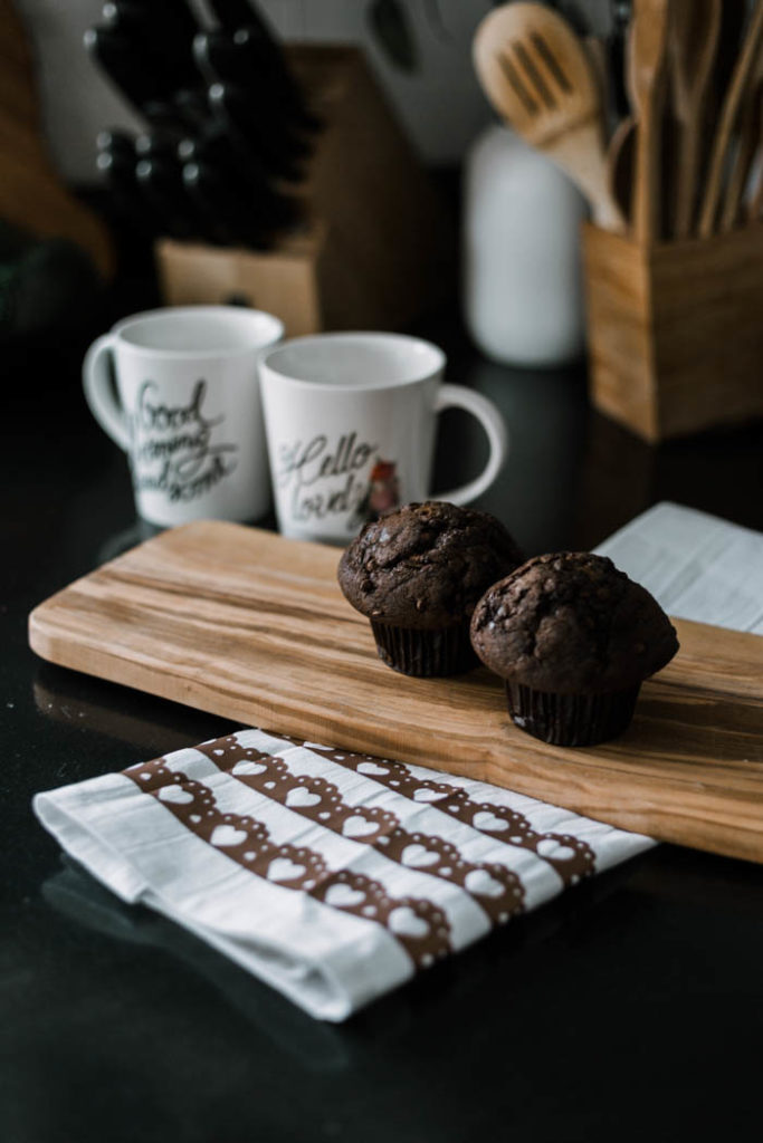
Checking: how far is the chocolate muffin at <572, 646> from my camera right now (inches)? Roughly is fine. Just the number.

28

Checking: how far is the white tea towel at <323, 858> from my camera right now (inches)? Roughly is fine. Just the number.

27

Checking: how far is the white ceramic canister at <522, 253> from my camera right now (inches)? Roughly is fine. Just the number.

47

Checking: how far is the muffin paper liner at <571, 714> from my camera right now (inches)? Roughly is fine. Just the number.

29

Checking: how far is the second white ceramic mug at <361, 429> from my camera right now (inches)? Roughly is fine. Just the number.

35

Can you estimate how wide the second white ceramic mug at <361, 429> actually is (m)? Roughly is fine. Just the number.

0.09

